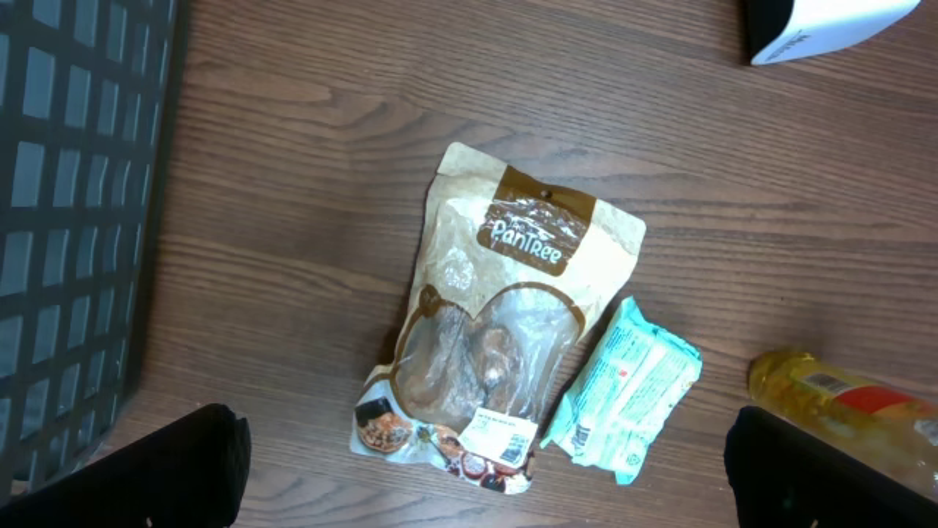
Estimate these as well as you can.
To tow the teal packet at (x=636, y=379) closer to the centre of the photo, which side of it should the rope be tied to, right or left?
left
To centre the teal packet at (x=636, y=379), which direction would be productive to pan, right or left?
right
